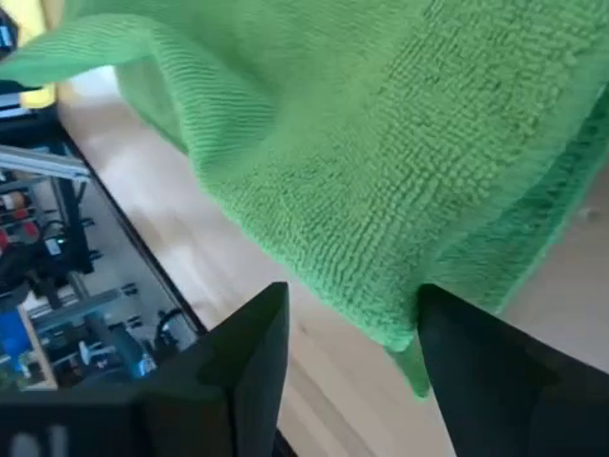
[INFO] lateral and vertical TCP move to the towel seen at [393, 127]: right 1.0 cm, then up 4.2 cm
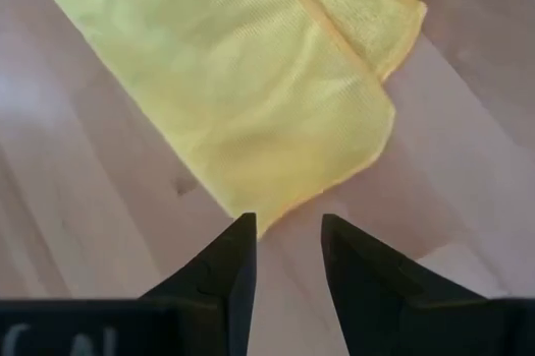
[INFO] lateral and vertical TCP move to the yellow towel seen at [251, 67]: left 1.9 cm, then up 4.4 cm
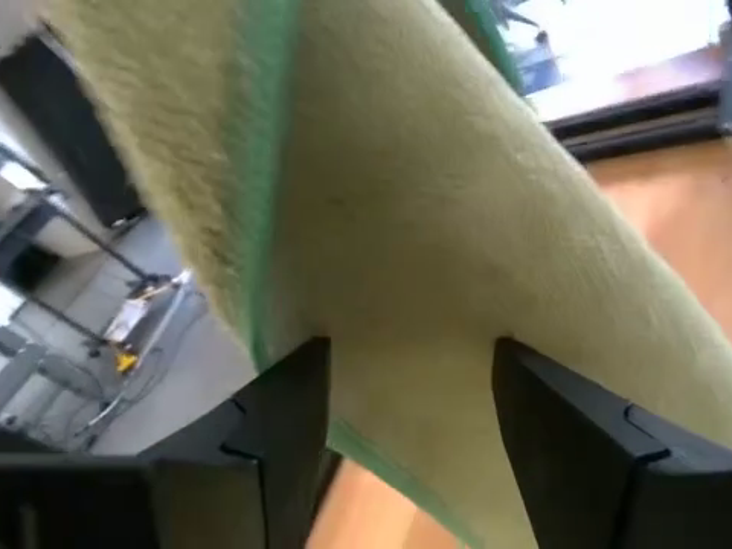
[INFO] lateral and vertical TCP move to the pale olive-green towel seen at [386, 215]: left 0.7 cm, then up 3.3 cm
